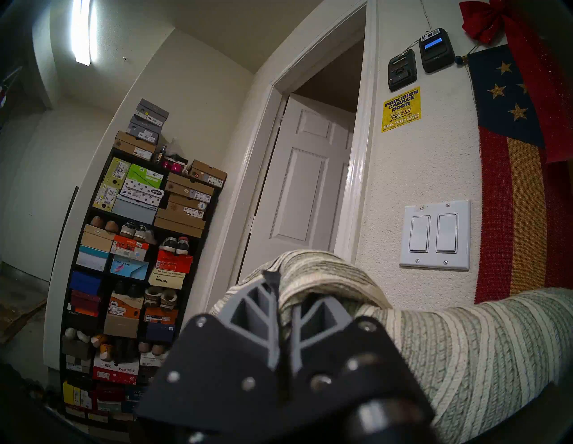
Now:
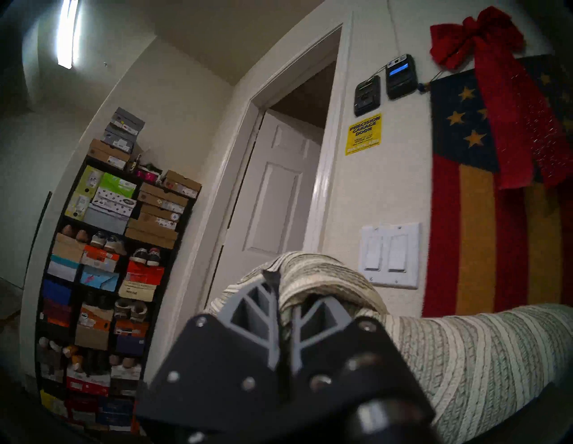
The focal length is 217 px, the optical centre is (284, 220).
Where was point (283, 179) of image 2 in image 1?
[309, 165]
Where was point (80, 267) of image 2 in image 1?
[110, 257]
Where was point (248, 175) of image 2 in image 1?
[273, 162]
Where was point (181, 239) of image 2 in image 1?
[208, 227]
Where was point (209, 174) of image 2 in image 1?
[233, 162]
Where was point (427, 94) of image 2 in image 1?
[466, 67]
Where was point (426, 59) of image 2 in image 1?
[459, 34]
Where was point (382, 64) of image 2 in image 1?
[415, 38]
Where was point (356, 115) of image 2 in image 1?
[392, 90]
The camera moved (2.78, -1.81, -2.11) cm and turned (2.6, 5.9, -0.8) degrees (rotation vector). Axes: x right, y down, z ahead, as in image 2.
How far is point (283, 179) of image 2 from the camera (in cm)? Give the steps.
In image 1: (309, 165)
Lens distortion: small
Corrected for the turn = (309, 165) rotated by (-2.6, -5.9, 0.8) degrees = (287, 176)
Disparity in x = 287 - 283 = 4 px, too small to triangulate
Estimated depth: about 140.0 cm
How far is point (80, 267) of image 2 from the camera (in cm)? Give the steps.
In image 1: (110, 257)
Lens distortion: too large to triangulate
Estimated depth: about 102.4 cm
